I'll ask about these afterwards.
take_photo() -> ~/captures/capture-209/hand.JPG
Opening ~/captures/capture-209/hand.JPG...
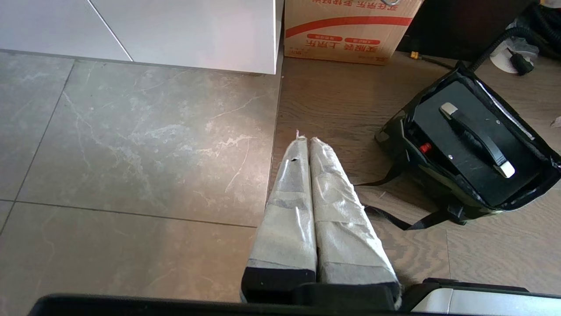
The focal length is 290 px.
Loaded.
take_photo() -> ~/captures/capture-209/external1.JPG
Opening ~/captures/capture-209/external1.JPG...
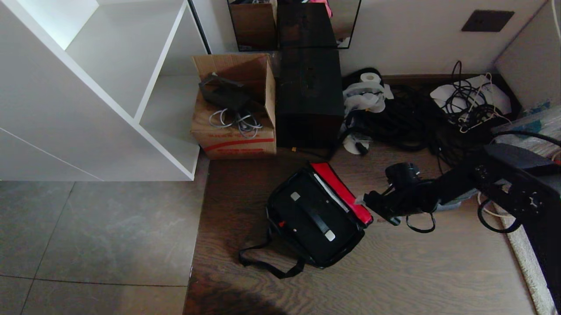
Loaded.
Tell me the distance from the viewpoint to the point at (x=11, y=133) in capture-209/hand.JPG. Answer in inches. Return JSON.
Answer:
{"result_in": 28.9}
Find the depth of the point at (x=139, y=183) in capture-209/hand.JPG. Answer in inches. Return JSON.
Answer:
{"result_in": 27.1}
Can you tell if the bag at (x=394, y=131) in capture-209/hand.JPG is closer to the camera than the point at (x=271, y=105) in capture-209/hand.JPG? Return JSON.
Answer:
{"result": true}
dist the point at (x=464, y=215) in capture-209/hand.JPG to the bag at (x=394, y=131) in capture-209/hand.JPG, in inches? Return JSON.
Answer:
{"result_in": 9.2}
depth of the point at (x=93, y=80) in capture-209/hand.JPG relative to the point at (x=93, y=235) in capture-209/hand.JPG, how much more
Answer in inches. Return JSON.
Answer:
{"result_in": 5.6}
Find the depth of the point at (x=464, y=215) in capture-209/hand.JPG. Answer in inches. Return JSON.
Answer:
{"result_in": 23.8}
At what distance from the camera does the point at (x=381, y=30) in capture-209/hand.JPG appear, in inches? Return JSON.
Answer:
{"result_in": 27.3}
